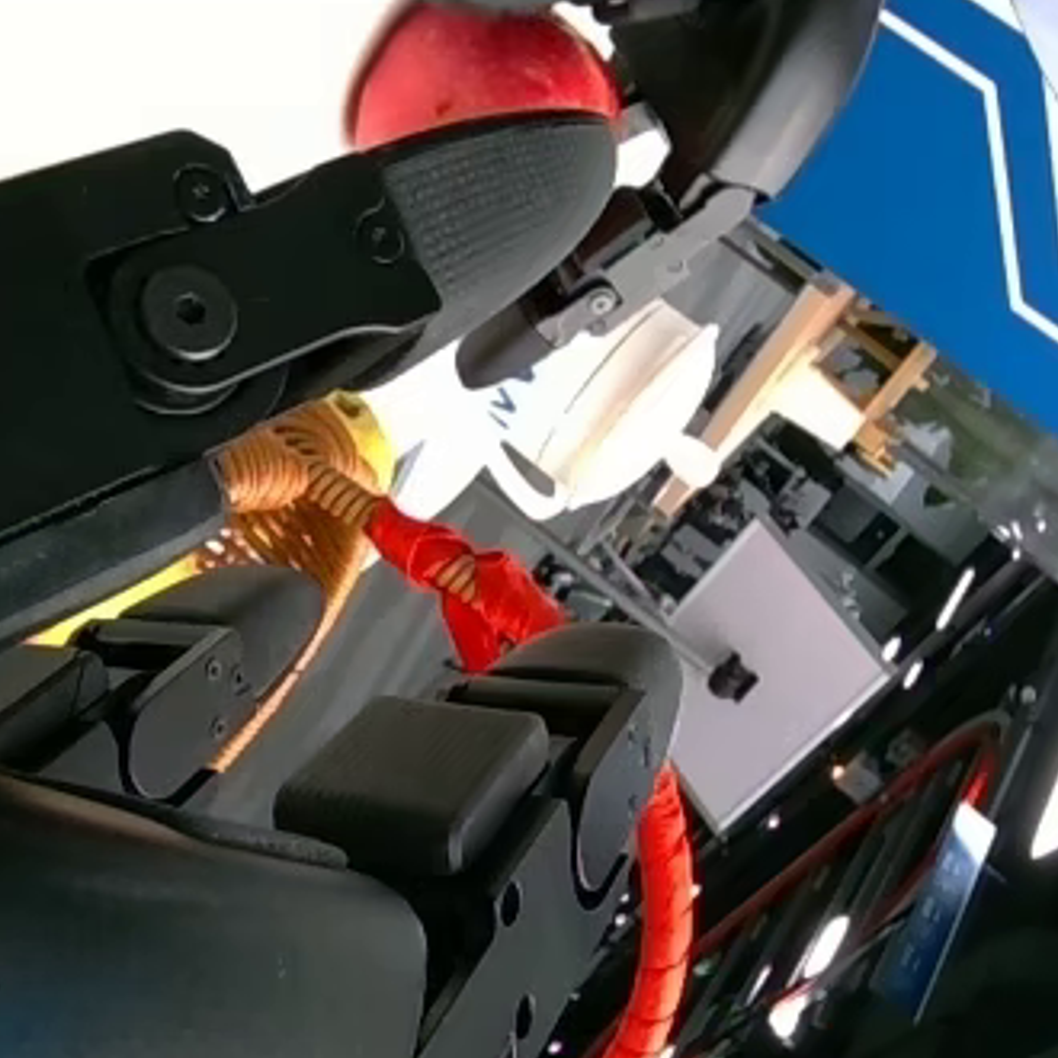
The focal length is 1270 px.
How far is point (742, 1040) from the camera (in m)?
4.835
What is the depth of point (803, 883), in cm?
560.1
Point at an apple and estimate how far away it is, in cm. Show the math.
Location: (472, 72)
Endpoints: (356, 78), (602, 58)
Size in the image = sqrt((602 - 356)**2 + (78 - 58)**2) = 247 px
Physical size ~ 7.2 cm
Depth = focal length * physical size / size in the image = 1270 * 7.2 / 247 = 37.0 cm
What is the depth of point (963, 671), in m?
5.807
